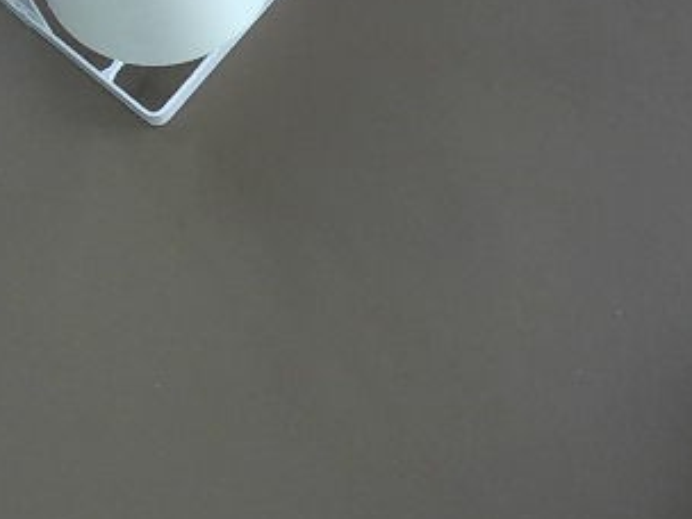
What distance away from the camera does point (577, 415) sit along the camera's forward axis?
40.2 cm

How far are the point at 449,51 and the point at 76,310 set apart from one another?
177 millimetres

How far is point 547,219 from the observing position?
41.2 cm

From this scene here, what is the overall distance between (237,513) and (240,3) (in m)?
0.186

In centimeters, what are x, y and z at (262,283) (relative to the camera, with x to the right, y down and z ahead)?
(-3.2, 0.9, 40.2)

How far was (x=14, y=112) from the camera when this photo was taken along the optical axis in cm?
40.5

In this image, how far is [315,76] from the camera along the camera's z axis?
1.359 feet

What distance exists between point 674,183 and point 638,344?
0.065m

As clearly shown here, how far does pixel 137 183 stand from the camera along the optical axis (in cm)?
40.4

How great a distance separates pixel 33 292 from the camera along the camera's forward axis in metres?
0.396

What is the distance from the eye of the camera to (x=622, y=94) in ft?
1.381

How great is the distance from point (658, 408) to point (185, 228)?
0.623ft

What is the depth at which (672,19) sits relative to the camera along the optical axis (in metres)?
0.427

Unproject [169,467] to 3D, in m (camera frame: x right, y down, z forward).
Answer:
(-0.065, 0.077, 0.390)

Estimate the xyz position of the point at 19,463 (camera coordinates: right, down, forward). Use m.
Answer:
(-0.120, 0.075, 0.387)

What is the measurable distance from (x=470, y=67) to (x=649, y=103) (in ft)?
0.235

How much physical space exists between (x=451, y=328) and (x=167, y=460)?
4.60 inches

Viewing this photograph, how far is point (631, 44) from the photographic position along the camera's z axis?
1.391 feet
